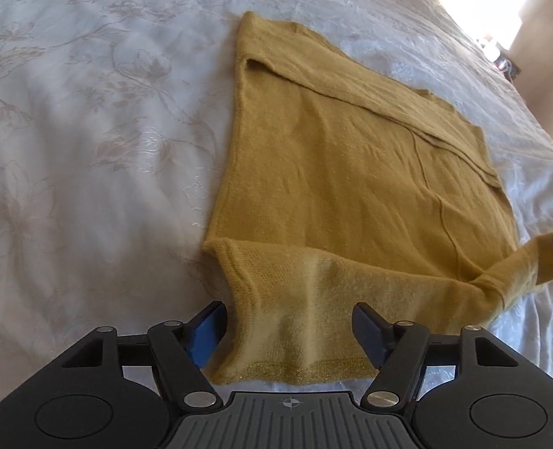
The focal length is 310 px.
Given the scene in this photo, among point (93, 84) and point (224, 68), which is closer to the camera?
point (93, 84)

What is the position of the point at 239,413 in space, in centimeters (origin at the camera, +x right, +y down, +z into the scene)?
(-0.8, 3.9, 5.5)

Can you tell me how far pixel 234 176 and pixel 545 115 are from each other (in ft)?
7.86

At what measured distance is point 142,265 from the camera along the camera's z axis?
0.15m

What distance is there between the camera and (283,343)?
0.14 m

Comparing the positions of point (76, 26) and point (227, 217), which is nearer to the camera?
point (227, 217)

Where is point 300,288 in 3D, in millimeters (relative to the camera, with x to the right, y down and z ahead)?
(11, 30, 142)

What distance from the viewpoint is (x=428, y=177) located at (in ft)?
0.95

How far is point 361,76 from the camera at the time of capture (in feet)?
1.17

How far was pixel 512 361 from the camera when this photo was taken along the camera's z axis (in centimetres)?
6.2

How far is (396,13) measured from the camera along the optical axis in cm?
77.8

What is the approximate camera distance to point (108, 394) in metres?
0.06

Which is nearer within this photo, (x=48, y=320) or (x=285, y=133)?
(x=48, y=320)

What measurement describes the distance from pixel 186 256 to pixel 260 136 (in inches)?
4.34

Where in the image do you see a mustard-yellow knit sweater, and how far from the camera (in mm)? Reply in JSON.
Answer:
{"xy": [335, 159], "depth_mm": 244}

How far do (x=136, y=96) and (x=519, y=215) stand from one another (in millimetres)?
525

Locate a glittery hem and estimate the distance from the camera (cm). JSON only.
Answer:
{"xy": [294, 369], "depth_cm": 14.2}

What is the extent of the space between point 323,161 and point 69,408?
0.23 m

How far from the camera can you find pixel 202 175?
19.5cm
